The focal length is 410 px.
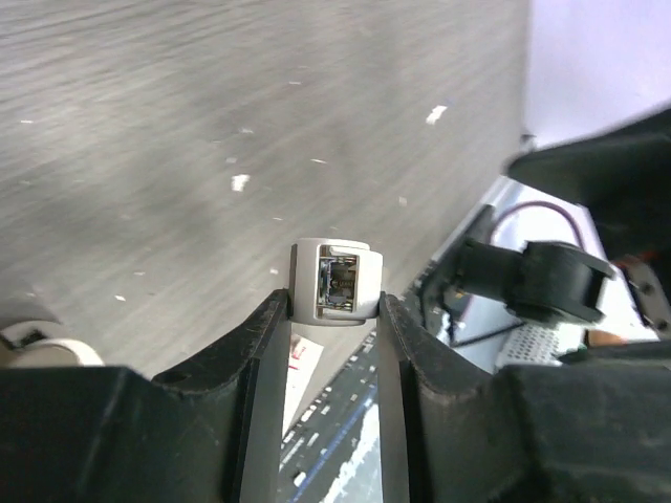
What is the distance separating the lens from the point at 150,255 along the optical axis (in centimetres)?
18.9

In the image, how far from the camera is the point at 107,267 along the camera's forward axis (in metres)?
0.175

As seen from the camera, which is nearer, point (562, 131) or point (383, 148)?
point (383, 148)

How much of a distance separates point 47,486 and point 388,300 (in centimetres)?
11.2

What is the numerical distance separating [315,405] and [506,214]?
1.449 ft

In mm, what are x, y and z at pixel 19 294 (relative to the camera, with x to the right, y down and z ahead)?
(-118, 16, 152)

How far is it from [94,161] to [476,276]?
1.331 feet

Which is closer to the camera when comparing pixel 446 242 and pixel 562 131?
pixel 446 242

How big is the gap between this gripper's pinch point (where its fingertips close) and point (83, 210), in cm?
10.5

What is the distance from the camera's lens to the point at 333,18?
0.249m

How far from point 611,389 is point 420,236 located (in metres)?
0.384

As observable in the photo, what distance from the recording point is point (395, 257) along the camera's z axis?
38.0cm

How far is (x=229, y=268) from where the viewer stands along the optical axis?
0.749ft

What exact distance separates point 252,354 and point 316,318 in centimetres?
3.9

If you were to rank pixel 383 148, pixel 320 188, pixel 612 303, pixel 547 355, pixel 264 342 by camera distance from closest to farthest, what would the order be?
pixel 264 342
pixel 320 188
pixel 383 148
pixel 612 303
pixel 547 355

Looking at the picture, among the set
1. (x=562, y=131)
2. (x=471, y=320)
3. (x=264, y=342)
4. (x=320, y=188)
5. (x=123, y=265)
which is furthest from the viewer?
(x=562, y=131)

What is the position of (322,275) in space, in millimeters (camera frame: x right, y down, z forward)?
(-4, 7, 128)

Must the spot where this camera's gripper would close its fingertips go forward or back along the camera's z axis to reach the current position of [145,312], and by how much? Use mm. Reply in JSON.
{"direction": "forward", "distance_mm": 44}

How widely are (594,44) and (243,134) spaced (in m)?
0.557

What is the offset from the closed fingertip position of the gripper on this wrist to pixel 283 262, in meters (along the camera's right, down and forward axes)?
(-0.031, -0.011, 0.113)

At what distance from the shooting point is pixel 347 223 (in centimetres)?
30.7

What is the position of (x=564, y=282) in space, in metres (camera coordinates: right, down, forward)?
(0.224, 0.029, 0.400)

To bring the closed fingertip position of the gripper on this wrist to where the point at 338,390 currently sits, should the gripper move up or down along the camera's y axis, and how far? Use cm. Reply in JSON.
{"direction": "down", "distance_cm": 10.0}

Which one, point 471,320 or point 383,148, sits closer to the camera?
point 383,148

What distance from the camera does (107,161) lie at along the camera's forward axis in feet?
0.543

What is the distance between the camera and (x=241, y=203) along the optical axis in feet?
0.737

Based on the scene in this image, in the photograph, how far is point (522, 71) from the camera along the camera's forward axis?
552mm
